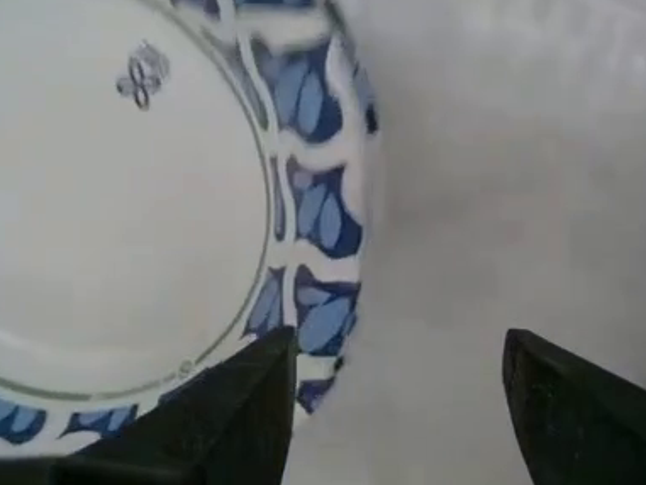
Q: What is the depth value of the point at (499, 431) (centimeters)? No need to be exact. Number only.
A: 21
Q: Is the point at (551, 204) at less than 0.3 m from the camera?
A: yes
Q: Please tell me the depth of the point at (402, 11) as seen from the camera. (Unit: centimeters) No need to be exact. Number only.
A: 18
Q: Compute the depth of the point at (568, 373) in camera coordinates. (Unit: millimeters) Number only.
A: 80
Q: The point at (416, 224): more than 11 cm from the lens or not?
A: yes
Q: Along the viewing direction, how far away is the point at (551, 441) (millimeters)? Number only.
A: 83
